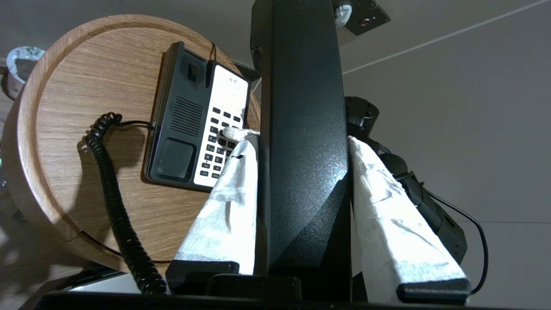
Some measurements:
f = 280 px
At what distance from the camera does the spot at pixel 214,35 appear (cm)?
68.0 cm or so.
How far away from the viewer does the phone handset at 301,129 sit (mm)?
112 mm from the camera.
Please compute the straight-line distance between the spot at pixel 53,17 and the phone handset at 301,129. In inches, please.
I get 28.9 in.
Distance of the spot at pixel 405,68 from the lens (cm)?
86.9 cm from the camera.
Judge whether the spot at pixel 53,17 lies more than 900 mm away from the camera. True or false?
False.
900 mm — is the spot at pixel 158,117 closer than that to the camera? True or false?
True.
